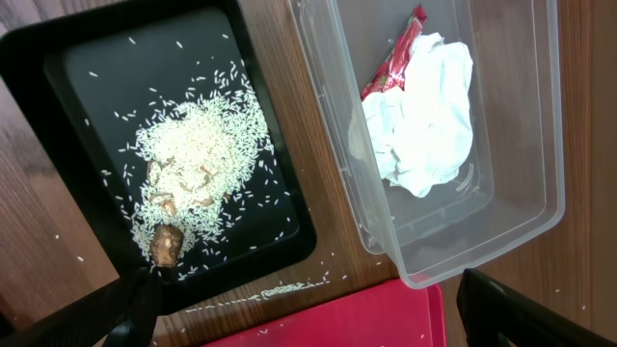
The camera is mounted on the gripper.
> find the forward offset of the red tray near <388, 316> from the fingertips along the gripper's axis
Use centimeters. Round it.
About 22 cm
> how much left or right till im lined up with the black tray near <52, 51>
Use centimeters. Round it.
Left by 22 cm
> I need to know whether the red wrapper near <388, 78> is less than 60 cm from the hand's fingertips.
Yes
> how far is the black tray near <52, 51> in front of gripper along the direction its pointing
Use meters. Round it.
About 0.21 m
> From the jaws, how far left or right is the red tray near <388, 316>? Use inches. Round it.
Right by 4 in
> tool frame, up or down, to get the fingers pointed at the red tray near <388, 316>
Down
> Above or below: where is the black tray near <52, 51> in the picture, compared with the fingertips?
Above
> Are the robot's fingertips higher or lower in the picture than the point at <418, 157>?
Lower
